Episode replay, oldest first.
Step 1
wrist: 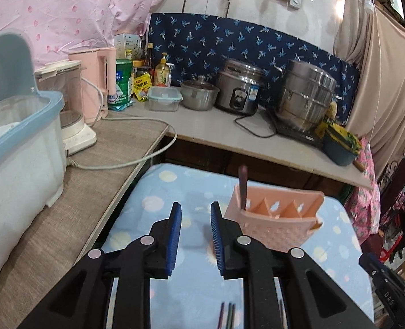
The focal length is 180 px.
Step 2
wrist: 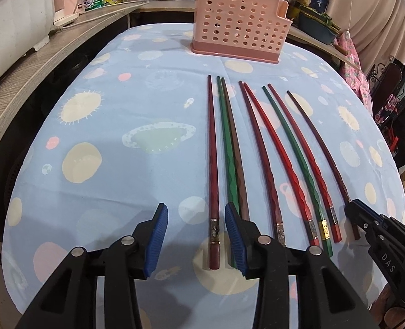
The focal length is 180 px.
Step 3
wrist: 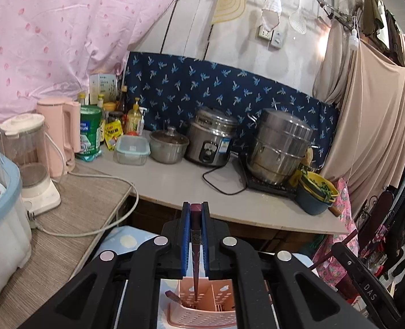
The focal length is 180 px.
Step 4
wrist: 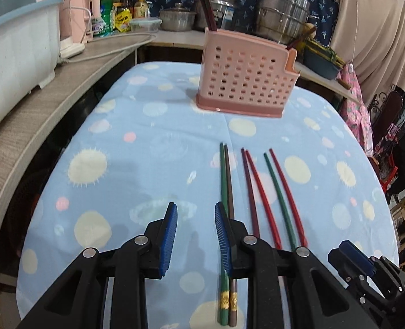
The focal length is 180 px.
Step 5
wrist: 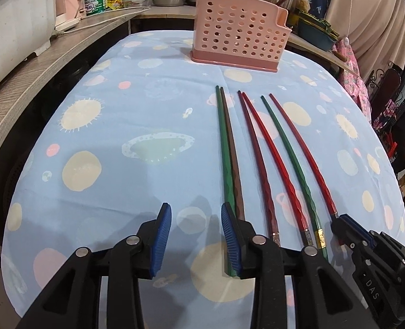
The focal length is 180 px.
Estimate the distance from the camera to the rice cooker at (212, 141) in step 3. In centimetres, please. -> 80.3cm
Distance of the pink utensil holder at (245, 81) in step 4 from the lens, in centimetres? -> 27.5cm
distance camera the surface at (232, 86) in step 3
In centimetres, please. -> 95.1cm
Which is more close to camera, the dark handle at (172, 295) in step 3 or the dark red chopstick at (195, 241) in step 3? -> The dark red chopstick
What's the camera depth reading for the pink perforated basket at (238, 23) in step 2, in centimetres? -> 22.9cm
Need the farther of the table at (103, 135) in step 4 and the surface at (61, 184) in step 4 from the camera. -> The table at (103, 135) in step 4
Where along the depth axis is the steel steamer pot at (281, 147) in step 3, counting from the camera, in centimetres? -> 70.6cm
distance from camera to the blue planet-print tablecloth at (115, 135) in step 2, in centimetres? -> 16.7cm
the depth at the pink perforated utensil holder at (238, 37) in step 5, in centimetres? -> 25.3cm
